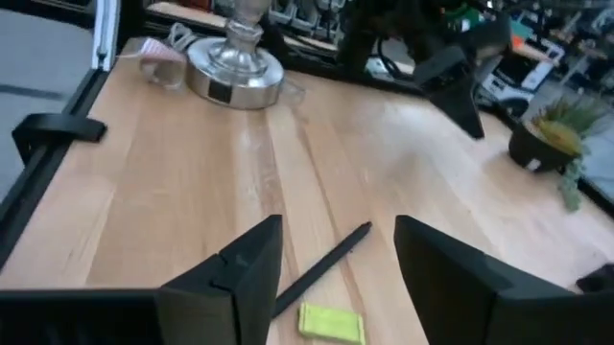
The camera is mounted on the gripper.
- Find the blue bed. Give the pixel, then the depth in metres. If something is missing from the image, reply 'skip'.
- skip
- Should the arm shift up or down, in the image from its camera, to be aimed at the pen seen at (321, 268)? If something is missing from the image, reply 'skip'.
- To line up on the pen seen at (321, 268), the camera view shows the gripper should go down.
